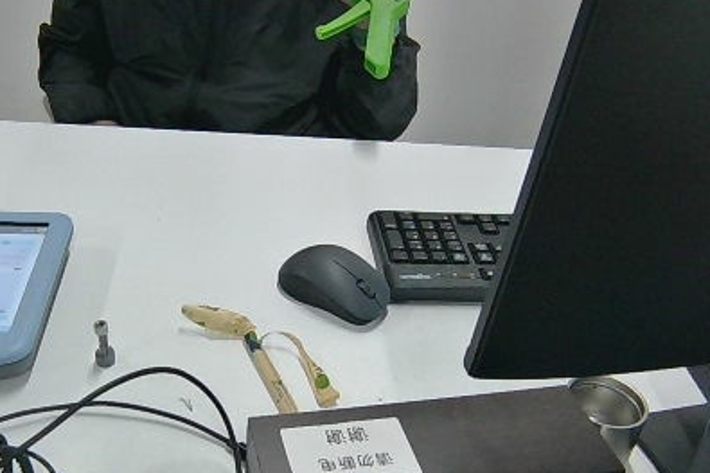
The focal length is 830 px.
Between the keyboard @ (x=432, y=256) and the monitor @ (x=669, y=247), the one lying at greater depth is the keyboard.
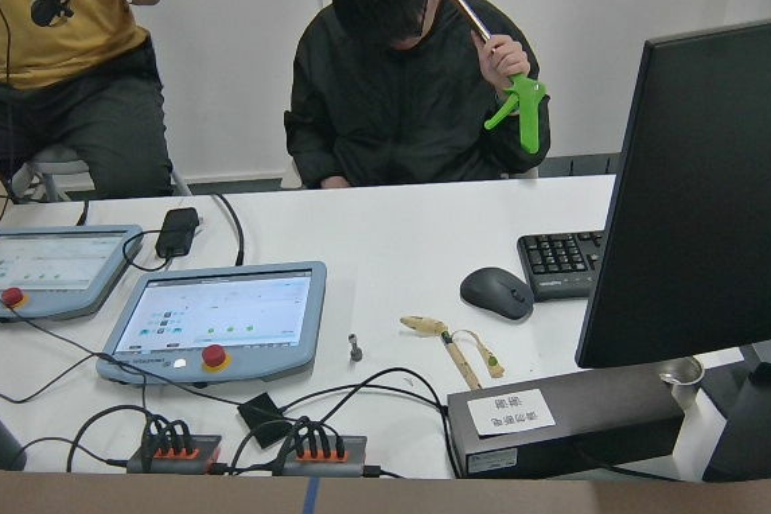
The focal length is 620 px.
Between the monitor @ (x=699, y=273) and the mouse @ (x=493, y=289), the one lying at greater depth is the mouse.
